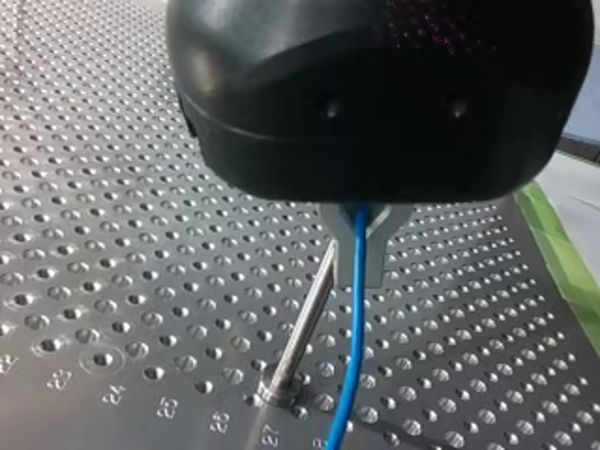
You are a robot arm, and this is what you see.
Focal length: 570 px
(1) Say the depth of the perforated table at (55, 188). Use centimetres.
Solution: 31.6
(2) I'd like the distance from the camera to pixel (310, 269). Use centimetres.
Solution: 32.4
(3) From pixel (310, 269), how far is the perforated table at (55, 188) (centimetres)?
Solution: 14.6
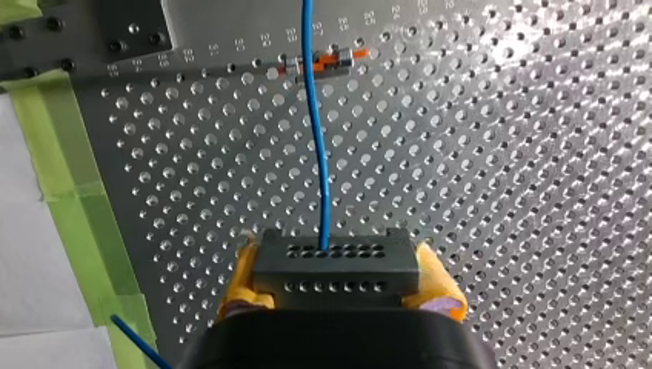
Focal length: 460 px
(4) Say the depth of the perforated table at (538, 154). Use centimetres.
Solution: 37.9
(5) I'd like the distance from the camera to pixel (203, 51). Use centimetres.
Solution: 35.3
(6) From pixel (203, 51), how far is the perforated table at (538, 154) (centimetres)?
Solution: 27.8
